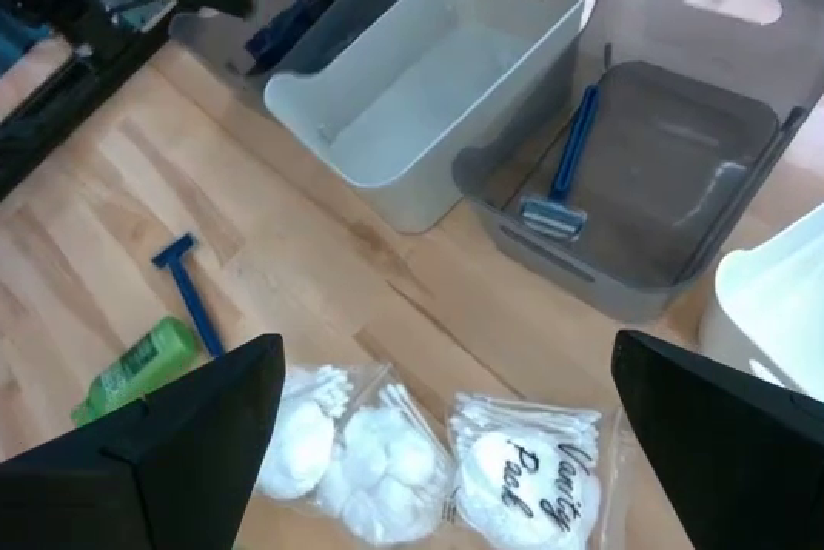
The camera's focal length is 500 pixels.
Q1. Find the left/right offset of the green bottle at (157, 359) relative to the tips of the gripper.
A1. left by 19.2 cm

Q2. To aim at the grey bin at (712, 79), where should the TCP go, across and up or down?
A2. right by 19.2 cm / up by 6.2 cm

